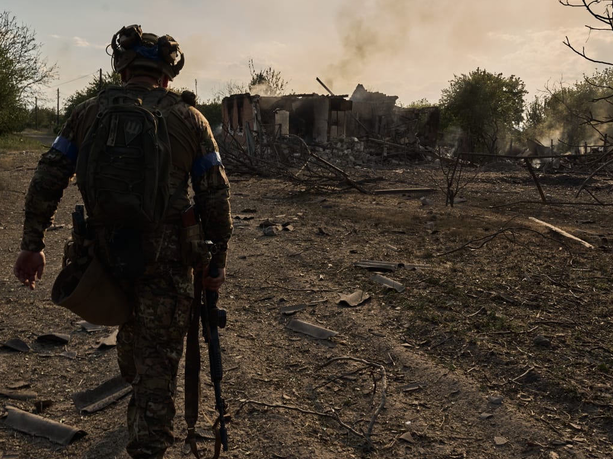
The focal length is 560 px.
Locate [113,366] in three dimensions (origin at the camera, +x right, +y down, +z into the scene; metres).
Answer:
(-1.29, 0.91, 3.68)

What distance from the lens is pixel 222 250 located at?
257 cm

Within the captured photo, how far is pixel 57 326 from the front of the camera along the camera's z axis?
14.5 ft

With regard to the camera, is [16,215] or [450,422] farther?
[16,215]

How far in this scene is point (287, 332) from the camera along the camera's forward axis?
14.5 feet

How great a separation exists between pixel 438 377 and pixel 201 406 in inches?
59.4

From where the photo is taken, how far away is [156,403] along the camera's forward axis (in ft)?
7.61

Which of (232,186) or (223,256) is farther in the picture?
(232,186)

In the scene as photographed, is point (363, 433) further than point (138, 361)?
Yes

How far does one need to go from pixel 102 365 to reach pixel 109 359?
0.11 metres

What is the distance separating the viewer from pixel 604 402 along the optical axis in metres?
3.23

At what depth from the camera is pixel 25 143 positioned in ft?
102

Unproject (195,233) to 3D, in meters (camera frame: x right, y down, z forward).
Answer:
(-0.49, 0.02, 2.44)

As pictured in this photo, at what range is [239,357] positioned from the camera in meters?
3.85

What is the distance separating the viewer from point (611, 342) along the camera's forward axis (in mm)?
4037

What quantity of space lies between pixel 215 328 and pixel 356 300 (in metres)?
2.60

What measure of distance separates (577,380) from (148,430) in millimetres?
2597

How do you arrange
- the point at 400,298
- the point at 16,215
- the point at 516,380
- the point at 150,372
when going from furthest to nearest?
the point at 16,215 → the point at 400,298 → the point at 516,380 → the point at 150,372

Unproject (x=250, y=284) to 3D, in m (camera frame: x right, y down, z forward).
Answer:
(-0.58, 0.56, 5.73)

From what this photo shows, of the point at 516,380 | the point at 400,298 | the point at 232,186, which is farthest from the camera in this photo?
the point at 232,186

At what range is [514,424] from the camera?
3.04m

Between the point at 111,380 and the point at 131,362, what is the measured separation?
107 cm

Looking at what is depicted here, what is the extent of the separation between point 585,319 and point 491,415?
1.81m
